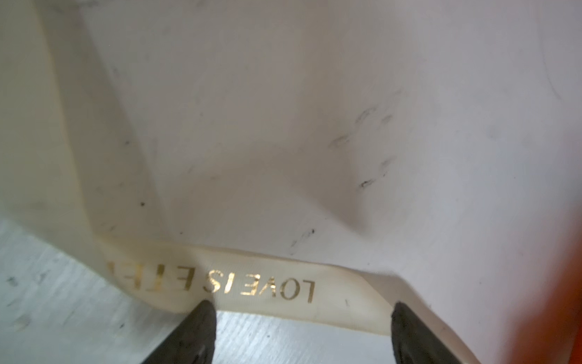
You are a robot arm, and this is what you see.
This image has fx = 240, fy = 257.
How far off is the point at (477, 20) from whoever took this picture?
about 11.3 centimetres
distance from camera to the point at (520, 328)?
about 19.5 centimetres
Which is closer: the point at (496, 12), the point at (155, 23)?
the point at (155, 23)
